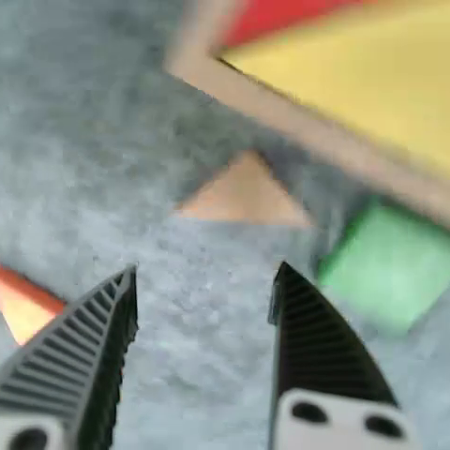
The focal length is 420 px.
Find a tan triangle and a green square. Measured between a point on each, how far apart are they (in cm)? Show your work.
Tan triangle: at (244, 192), depth ~ 14.6 cm
Green square: at (389, 263), depth ~ 14.0 cm
Difference across the image ~ 5.3 cm
Depth difference = 14.6 - 14.0 = 0.6 cm
Straight-line distance = sqrt(difference across the image**2 + depth difference**2) = sqrt(5.3**2 + 0.6**2) = 5.3 cm
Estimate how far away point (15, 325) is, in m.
0.18
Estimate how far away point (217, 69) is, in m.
0.13
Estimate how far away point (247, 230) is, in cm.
15.3
